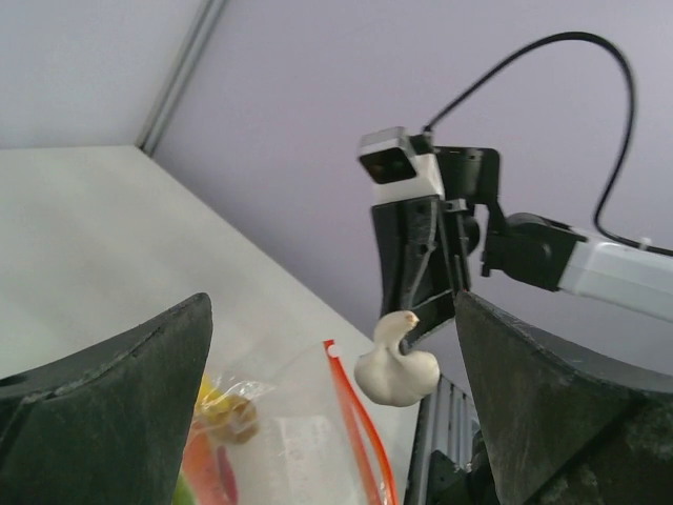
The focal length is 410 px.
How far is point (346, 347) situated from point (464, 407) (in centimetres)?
26.6

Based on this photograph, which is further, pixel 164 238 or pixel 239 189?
pixel 239 189

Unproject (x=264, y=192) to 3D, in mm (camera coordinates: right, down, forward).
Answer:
(-145, -118, 790)

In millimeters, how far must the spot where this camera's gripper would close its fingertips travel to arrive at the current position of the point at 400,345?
143

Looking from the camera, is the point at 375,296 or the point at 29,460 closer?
the point at 29,460

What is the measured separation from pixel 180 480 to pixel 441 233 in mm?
276

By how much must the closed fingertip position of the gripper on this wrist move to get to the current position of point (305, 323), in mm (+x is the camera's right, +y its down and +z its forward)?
(-53, 95, 517)

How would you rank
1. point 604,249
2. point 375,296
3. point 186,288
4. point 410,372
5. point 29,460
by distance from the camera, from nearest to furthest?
point 29,460
point 410,372
point 604,249
point 186,288
point 375,296

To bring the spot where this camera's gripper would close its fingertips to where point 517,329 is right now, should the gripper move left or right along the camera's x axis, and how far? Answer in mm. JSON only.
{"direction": "right", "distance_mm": 48}

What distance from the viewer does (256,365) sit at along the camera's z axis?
0.53 m

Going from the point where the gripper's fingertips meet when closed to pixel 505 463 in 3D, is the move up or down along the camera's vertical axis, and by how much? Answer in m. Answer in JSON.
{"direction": "down", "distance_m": 0.037}

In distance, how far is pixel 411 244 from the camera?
1.038 feet

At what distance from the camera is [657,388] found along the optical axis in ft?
0.21

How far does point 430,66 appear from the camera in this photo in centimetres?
65.8

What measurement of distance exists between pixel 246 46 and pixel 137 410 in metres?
0.76

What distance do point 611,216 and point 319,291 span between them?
1.718 ft

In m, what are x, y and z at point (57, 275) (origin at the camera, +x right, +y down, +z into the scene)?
(-0.314, 0.024, 0.450)

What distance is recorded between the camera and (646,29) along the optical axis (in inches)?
22.56

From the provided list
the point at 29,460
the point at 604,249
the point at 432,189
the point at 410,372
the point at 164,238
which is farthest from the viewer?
the point at 164,238

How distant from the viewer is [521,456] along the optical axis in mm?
98

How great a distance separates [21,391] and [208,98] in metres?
0.80

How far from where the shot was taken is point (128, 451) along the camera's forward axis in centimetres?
8.9

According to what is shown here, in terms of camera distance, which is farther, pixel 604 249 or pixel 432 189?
pixel 604 249

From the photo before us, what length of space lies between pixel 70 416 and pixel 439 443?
2.121 feet

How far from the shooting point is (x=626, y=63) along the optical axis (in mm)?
580

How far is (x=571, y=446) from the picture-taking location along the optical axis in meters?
0.08

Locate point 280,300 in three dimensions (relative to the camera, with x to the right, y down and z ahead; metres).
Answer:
(-0.098, 0.077, 0.673)
